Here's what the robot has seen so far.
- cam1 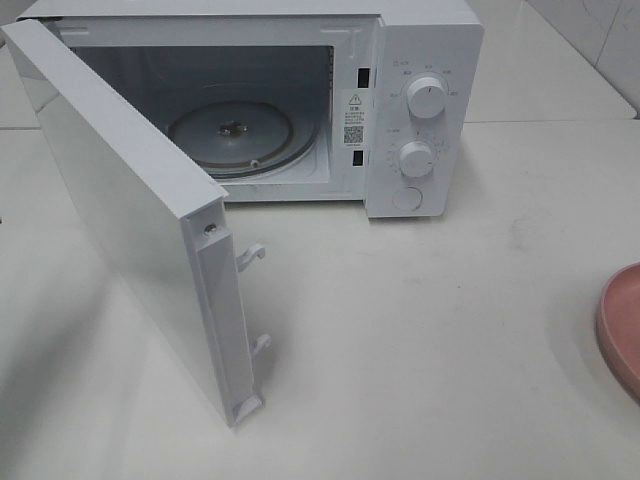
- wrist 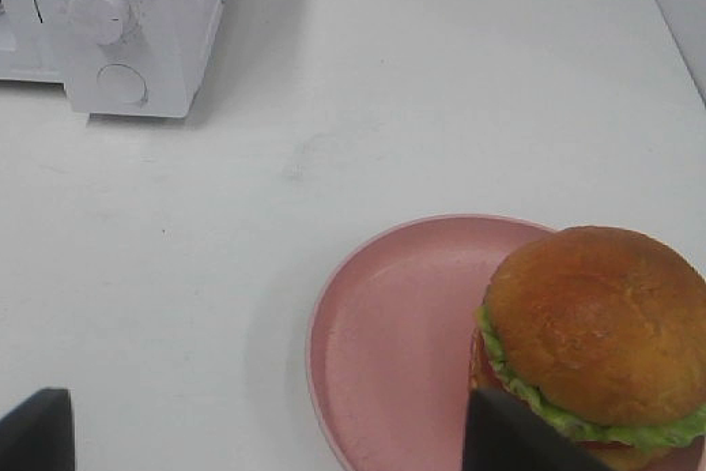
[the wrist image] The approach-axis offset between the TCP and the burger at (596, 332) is 149 mm.
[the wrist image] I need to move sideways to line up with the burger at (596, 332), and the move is 138 mm right.
